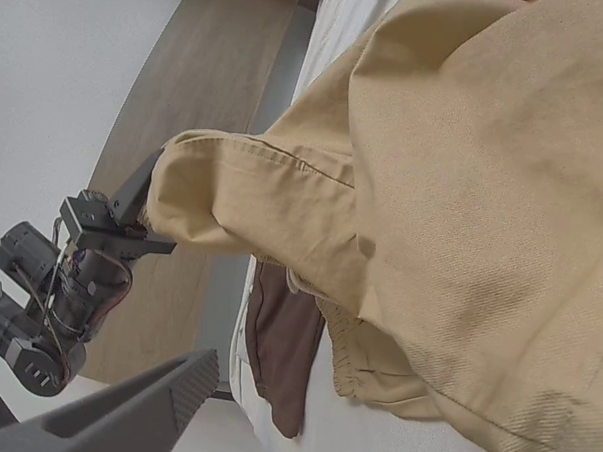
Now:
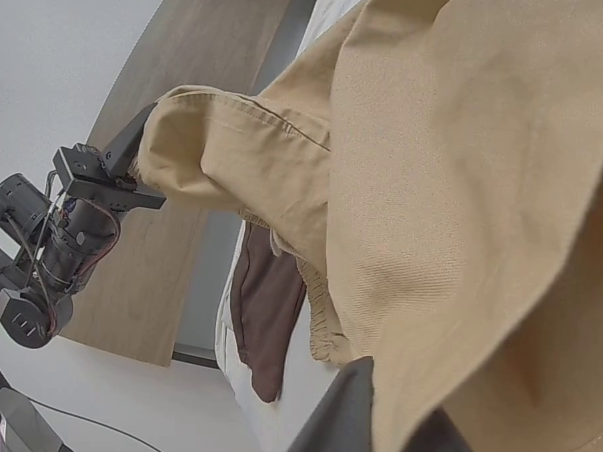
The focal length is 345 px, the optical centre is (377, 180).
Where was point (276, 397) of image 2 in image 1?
[298, 431]
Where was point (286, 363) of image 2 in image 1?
[307, 398]
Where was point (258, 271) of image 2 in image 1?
[272, 305]
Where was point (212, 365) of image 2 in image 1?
[227, 397]
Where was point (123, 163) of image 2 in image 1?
[132, 211]
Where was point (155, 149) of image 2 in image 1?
[164, 198]
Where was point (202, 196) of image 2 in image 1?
[215, 244]
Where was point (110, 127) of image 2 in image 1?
[115, 167]
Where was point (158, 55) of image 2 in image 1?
[159, 88]
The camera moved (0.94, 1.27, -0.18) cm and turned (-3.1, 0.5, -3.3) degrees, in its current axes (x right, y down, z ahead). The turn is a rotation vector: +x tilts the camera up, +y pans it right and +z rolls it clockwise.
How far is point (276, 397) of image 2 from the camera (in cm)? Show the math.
Match in image 1: (298, 431)
Lens distortion: too large to triangulate
Depth ≈ 38.3 cm
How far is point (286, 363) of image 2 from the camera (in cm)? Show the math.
Match in image 1: (307, 398)
Lens distortion: too large to triangulate
Depth ≈ 38.4 cm
